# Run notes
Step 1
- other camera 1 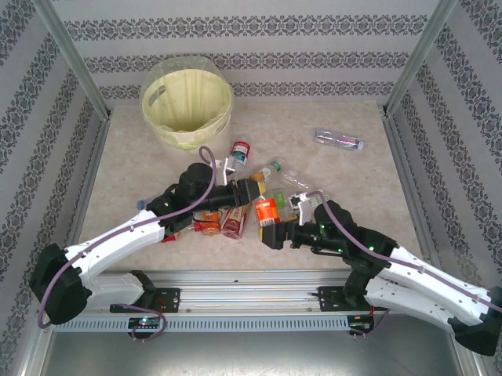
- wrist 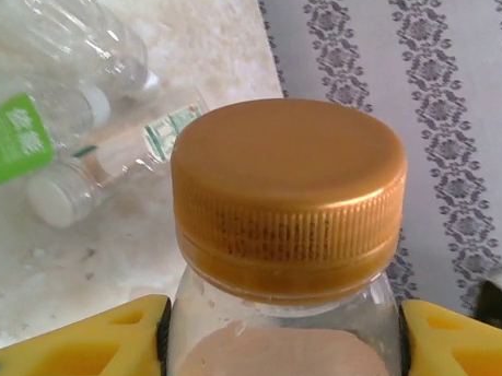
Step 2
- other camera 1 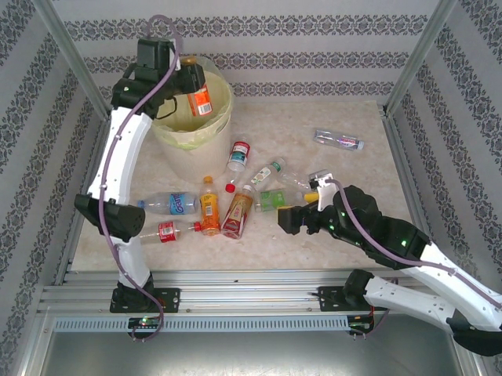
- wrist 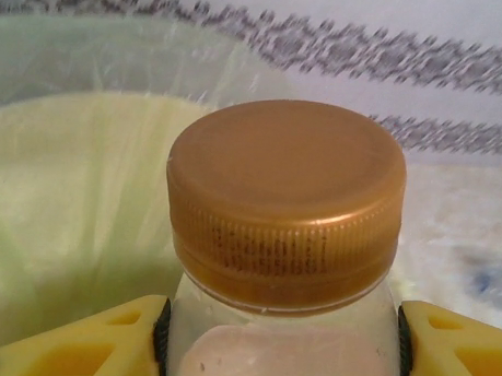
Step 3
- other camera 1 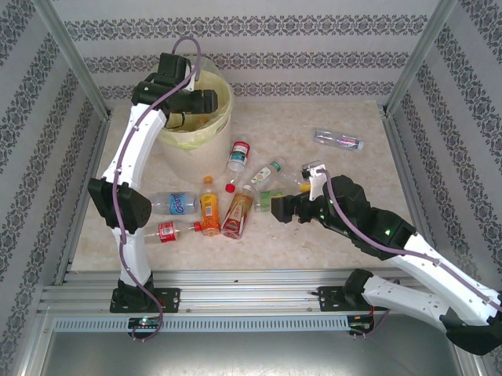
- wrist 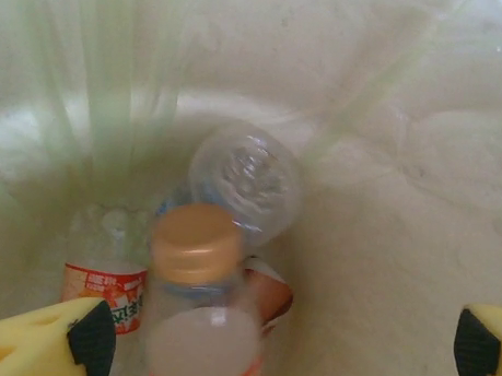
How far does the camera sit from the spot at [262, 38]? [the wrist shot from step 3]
0.177 m
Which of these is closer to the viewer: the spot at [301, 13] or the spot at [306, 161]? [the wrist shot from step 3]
the spot at [301, 13]
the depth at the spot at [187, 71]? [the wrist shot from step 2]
0.231 m
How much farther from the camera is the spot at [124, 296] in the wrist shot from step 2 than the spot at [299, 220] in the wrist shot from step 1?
0.361 m
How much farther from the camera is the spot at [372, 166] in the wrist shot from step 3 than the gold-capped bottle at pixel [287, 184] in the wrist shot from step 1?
0.122 m
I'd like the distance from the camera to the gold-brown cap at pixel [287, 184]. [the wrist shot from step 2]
0.066 m
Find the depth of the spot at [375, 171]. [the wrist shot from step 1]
0.067 m
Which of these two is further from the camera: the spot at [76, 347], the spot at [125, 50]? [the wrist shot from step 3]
the spot at [125, 50]
